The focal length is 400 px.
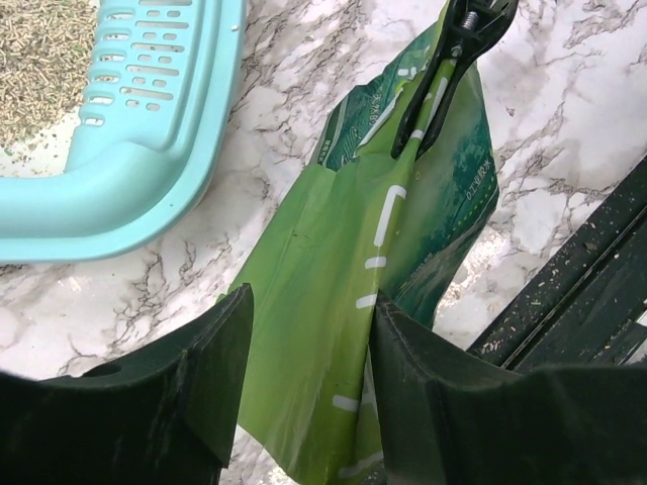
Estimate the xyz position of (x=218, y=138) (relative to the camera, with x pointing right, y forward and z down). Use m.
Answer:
(-0.063, 0.232, -0.064)

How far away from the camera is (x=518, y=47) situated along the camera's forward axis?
34.4cm

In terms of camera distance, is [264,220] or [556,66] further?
[556,66]

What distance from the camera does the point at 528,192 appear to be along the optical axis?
32.9 cm

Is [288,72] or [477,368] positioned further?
[288,72]

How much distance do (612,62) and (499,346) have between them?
26.9 centimetres

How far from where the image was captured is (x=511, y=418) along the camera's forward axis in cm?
4.2

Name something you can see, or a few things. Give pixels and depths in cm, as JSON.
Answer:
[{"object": "black clip", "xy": [459, 35], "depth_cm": 13.9}, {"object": "bag", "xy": [313, 253], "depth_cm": 15.6}, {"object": "litter", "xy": [40, 51], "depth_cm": 31.0}]

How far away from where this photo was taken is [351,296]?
128 millimetres

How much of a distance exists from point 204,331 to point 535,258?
0.301 meters

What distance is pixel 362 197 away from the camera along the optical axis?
14.1cm

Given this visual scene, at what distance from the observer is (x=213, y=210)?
1.045 ft

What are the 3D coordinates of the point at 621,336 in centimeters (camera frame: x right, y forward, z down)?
(23.9, 31.8, 7.3)

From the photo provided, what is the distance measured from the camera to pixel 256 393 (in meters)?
0.152

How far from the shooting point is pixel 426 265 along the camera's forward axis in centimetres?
18.3

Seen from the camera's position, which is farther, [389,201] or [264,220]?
[264,220]

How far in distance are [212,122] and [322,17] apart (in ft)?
0.591

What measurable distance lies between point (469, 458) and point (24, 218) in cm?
23.6
